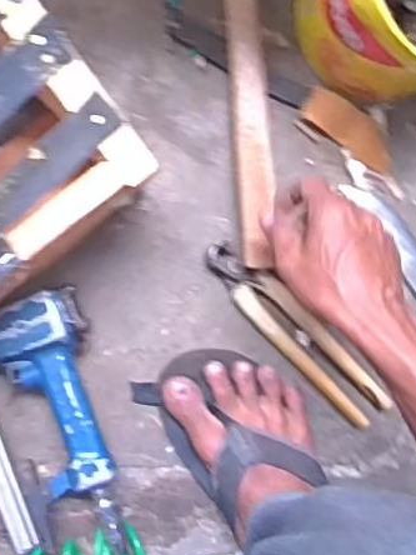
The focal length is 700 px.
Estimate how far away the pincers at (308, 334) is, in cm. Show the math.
Endpoints: (214, 243), (379, 410)
Actual span ≈ 21.7 cm
Span in pixels = √((379 - 214)² + (410 - 243)²) = 235 px
Depth = focal length · actual span / span in pixels = 700 · 21.7 / 235 = 64.6 cm
